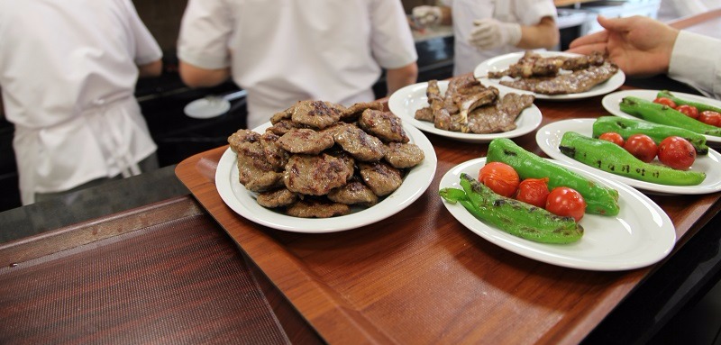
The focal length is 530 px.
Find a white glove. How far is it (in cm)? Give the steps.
Position in the image: (494, 33)
Opposite edges: (470, 34), (520, 33)
Span in the image = √((520 - 470)² + (34 - 33)²) = 50 px
True span ≈ 12.9 cm
Depth = focal length × true span / span in the image = 530 × 12.9 / 50 = 136.7 cm
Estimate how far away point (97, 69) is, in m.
1.09
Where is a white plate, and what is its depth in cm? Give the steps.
Position in the image: (599, 231)
Opposite edges: (446, 208), (675, 242)
Span in the image = √((675 - 446)² + (242 - 208)²) = 232 px
True span ≈ 25.2 cm
Depth = focal length × true span / span in the image = 530 × 25.2 / 232 = 57.6 cm
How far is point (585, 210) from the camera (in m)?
0.62
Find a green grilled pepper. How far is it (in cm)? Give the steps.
Position in the image: (513, 213)
Opposite edges: (444, 188), (579, 239)
Span in the image = √((579 - 444)² + (239 - 188)²) = 144 px
True span ≈ 16.2 cm
Depth = focal length × true span / span in the image = 530 × 16.2 / 144 = 59.6 cm
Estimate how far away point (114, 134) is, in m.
1.17
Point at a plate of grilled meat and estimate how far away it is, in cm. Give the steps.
Position in the image: (325, 167)
Opposite edges: (215, 178), (435, 157)
Span in the image = √((435 - 215)² + (178 - 157)²) = 221 px
True span ≈ 27.5 cm
Depth = focal length × true span / span in the image = 530 × 27.5 / 221 = 66.0 cm
